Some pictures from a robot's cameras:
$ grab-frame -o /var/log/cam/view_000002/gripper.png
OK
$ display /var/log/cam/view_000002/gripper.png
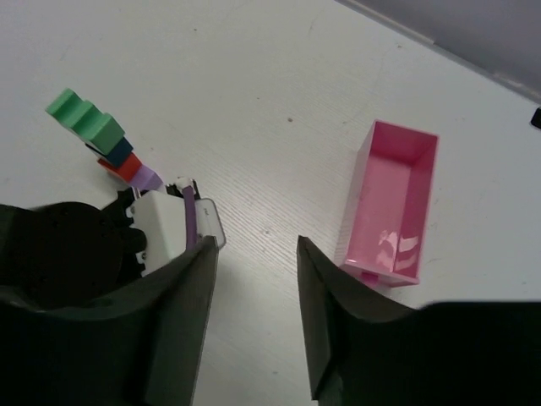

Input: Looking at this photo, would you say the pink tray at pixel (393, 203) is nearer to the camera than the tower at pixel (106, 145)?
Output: no
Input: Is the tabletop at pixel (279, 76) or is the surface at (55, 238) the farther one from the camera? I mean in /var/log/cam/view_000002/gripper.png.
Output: the tabletop at pixel (279, 76)
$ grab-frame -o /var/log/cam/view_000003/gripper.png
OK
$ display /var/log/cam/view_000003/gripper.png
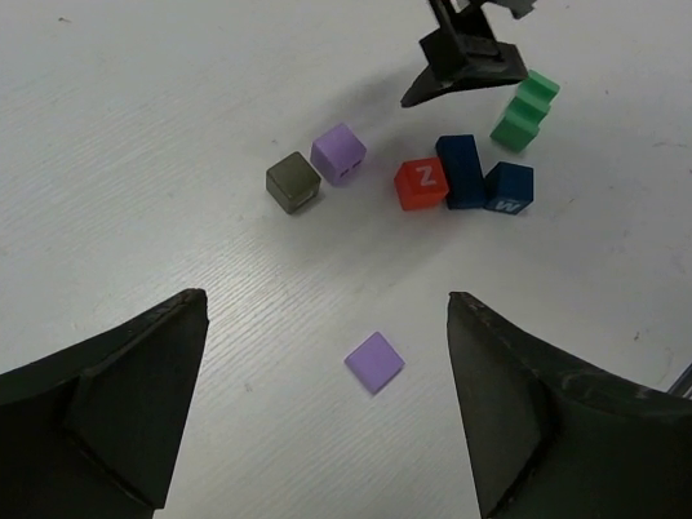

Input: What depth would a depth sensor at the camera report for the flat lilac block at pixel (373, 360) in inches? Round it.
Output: 14 inches
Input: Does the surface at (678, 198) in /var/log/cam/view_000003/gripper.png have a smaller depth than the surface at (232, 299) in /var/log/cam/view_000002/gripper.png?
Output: no
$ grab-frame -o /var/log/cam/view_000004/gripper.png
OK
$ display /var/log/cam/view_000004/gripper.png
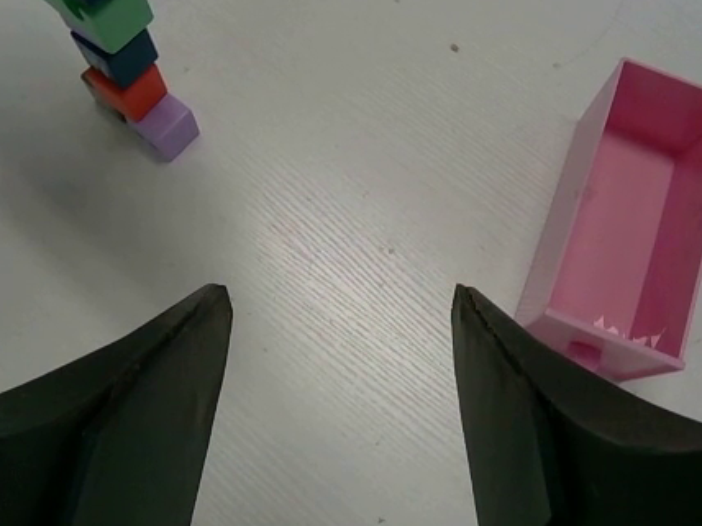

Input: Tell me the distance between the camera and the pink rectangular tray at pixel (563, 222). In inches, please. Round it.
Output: 14 inches
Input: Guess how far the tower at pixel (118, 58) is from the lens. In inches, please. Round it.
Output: 13 inches
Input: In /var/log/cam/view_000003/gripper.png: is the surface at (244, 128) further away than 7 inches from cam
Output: yes
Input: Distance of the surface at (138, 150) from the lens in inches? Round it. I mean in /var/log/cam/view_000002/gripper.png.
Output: 17 inches
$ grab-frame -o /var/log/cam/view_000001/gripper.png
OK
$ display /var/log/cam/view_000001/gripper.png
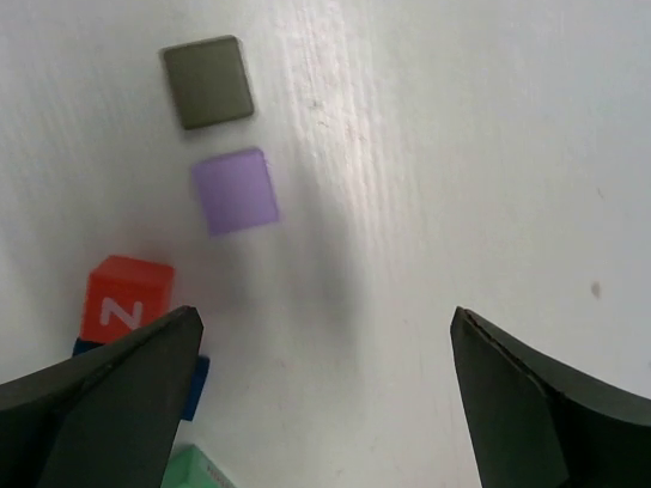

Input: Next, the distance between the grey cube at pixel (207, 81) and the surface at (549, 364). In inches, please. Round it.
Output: 6 inches
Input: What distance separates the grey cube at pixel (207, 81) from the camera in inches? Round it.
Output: 7 inches
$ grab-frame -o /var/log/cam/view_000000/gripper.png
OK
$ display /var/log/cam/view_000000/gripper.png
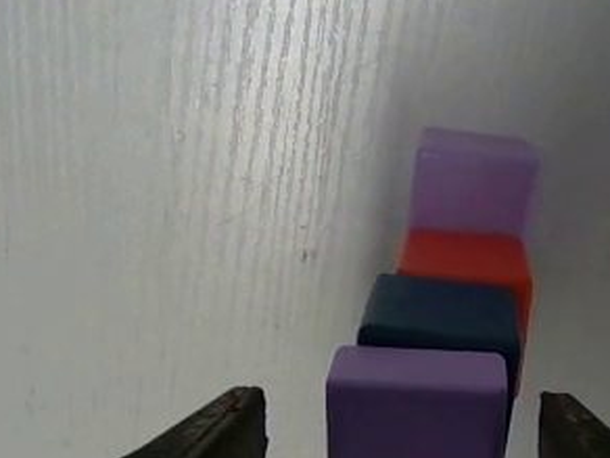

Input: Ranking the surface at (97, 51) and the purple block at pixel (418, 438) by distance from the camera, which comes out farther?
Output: the surface at (97, 51)
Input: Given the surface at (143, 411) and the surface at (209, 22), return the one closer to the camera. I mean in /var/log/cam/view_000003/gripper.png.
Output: the surface at (143, 411)
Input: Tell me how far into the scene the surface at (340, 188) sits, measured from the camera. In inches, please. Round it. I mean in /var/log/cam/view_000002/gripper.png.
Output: 17 inches
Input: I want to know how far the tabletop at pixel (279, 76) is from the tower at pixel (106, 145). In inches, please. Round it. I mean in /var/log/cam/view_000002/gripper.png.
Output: 10 inches
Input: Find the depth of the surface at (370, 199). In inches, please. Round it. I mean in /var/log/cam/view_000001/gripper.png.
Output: 9 inches
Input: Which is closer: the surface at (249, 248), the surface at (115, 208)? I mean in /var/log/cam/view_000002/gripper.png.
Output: the surface at (115, 208)
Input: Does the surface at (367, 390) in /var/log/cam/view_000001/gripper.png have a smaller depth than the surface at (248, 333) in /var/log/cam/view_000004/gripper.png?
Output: yes
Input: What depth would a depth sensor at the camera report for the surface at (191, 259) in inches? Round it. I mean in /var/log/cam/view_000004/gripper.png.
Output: 16 inches
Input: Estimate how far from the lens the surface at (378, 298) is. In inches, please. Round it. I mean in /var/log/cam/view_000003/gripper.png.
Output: 15 inches
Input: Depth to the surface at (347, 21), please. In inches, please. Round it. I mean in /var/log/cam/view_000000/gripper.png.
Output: 9 inches
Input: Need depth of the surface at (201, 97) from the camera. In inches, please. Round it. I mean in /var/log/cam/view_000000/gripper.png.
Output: 9 inches
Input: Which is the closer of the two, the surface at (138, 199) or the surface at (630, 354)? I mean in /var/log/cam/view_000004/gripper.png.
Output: the surface at (630, 354)
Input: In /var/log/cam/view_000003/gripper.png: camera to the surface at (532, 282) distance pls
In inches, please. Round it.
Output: 16 inches
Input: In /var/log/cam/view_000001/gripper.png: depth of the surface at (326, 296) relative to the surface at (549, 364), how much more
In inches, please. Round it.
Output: 5 inches
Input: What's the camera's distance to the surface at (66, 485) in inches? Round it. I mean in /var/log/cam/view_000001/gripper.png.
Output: 3 inches
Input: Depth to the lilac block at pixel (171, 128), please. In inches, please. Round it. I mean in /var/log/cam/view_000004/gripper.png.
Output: 15 inches
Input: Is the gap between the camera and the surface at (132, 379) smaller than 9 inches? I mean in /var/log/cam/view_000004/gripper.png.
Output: yes
